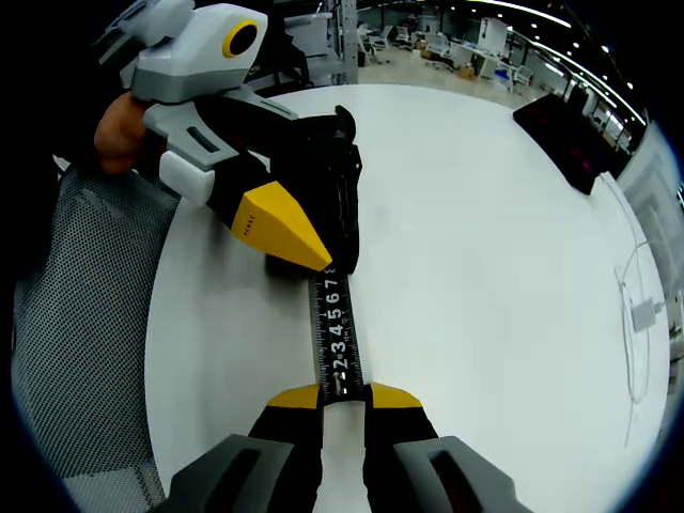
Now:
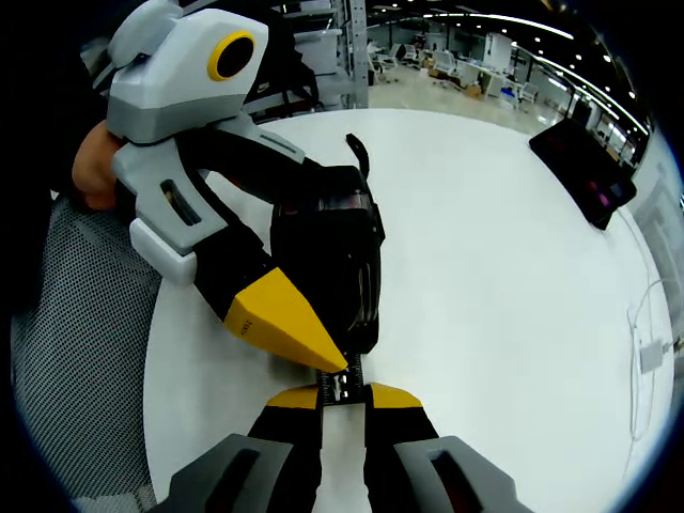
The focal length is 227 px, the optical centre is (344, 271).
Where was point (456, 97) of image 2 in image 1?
[449, 78]
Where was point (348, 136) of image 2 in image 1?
[337, 107]
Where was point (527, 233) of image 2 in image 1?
[506, 187]
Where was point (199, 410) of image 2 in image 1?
[200, 350]
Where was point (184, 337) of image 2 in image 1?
[188, 282]
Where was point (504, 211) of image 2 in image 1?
[484, 168]
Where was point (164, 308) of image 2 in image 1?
[168, 261]
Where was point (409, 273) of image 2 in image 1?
[395, 213]
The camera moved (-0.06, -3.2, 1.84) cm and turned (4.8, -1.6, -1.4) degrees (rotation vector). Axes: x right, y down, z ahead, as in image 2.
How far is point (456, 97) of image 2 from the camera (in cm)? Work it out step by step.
Same point in image 1: (449, 78)
Lens distortion: too large to triangulate
Depth by eye ≈ 229.9 cm
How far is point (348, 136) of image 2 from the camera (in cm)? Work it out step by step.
Same point in image 1: (337, 107)
Lens distortion: too large to triangulate
Depth by eye ≈ 28.7 cm
